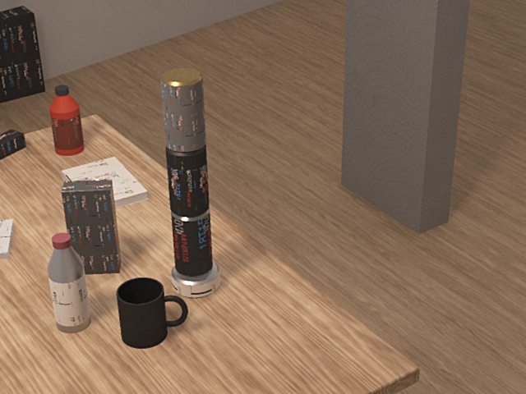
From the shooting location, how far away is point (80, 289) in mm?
1521

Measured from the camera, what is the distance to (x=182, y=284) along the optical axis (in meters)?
1.616

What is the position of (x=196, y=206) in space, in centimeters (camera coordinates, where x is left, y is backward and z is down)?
(10.9, -154.9, 1.6)

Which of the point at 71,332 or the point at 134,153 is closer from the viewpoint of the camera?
the point at 71,332

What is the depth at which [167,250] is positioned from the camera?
1761 millimetres

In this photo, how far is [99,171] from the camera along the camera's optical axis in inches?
78.43

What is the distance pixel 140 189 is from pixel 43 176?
9.66 inches

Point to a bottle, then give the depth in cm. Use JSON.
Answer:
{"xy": [66, 123], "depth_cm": 206.1}

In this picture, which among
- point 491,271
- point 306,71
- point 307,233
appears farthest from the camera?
point 306,71

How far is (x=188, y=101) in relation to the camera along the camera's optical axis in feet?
4.760

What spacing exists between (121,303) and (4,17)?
9.851 feet

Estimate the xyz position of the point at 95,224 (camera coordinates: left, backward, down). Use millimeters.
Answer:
(293, -1644, 48)

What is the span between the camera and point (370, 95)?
3282 millimetres

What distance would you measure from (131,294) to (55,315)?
0.431 feet

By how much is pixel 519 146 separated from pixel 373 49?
3.269ft

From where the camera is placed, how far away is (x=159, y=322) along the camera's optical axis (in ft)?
4.940

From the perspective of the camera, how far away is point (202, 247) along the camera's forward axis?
1.594m

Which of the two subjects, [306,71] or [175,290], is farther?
[306,71]
